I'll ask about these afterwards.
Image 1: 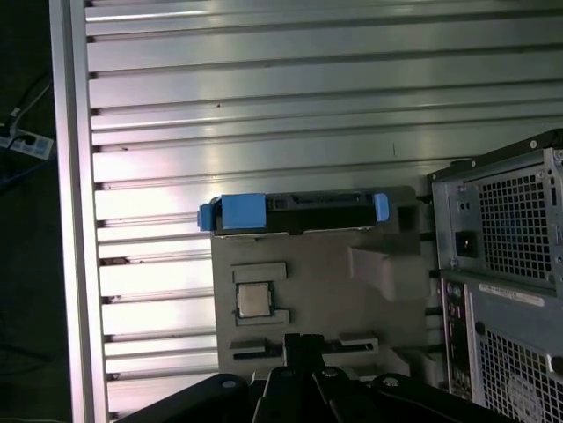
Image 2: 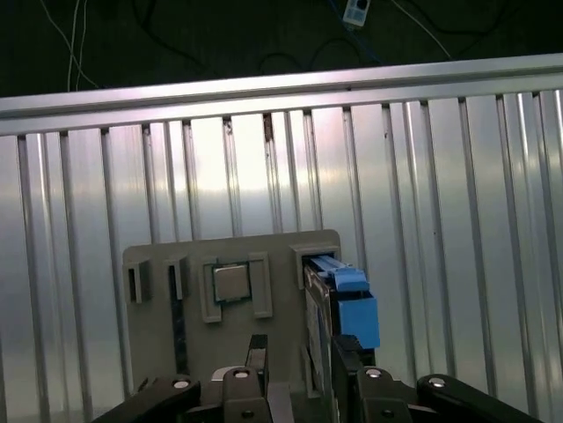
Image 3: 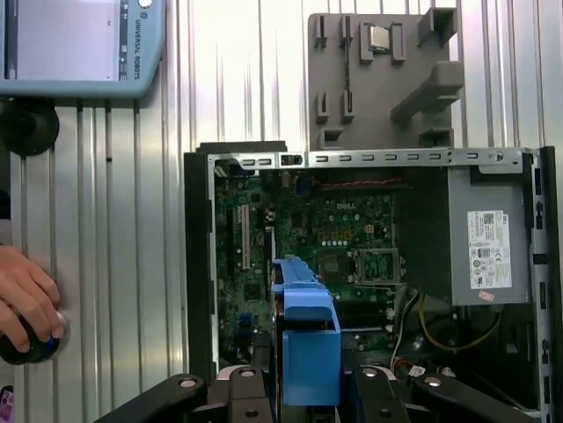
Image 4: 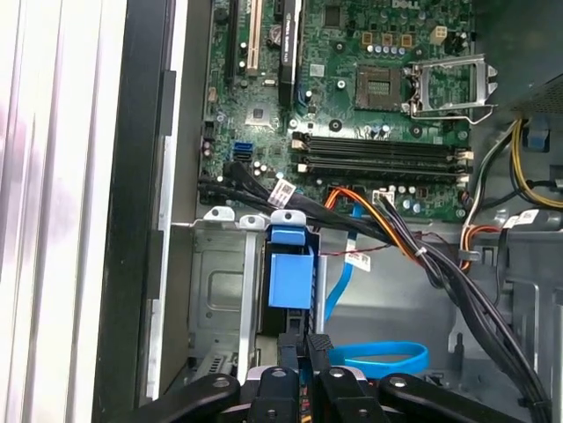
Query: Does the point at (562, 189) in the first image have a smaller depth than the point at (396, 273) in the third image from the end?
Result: Yes.
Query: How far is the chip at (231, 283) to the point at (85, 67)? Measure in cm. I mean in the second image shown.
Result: 118.2 centimetres.
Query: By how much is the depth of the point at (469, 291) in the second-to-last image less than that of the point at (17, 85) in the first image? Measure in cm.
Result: 84.3 centimetres.
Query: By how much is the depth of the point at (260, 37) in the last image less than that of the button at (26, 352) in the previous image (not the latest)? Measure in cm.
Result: 11.1 centimetres.
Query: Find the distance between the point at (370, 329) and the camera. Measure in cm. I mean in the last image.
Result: 32.7 centimetres.
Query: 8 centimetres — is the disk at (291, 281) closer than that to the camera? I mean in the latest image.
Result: No.
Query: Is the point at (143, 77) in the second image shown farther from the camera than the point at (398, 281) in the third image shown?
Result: Yes.
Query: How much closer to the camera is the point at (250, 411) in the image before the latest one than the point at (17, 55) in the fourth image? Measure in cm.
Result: 24.7 centimetres.
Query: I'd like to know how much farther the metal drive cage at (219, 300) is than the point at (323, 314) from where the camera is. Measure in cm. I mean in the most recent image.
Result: 13.9 centimetres.
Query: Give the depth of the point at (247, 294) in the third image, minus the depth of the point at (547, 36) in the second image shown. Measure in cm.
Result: -75.5 centimetres.
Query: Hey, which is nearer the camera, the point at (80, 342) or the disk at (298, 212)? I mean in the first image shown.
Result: The disk at (298, 212).
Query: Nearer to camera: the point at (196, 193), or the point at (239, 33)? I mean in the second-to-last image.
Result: The point at (196, 193).
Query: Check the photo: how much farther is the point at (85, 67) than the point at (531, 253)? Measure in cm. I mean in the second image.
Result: 81.2 centimetres.
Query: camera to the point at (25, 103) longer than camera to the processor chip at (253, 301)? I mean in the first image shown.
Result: Yes.
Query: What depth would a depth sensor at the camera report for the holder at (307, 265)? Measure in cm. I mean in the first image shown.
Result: 36.1 centimetres.
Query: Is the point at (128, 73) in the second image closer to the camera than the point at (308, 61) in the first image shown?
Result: No.
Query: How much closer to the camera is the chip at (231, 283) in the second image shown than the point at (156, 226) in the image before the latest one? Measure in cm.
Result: 17.2 centimetres.
